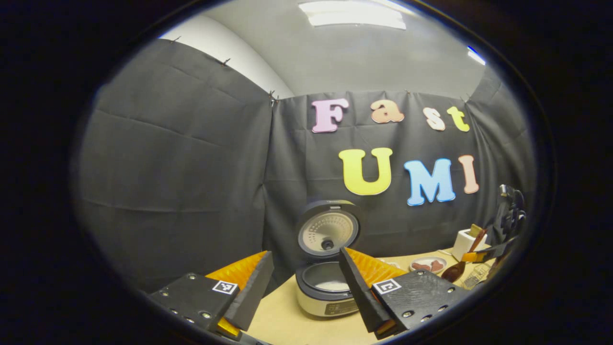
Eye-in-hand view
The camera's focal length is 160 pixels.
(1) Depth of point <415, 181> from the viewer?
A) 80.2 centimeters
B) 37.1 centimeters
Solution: A
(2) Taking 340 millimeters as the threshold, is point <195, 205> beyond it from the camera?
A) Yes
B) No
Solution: A
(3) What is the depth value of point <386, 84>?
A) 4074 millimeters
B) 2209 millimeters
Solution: B
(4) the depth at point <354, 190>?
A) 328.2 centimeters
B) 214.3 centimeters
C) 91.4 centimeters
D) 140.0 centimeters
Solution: C
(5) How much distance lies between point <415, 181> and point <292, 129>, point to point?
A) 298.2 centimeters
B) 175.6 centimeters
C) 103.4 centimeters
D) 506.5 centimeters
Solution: C
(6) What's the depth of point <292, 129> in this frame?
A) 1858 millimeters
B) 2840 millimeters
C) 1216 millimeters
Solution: C
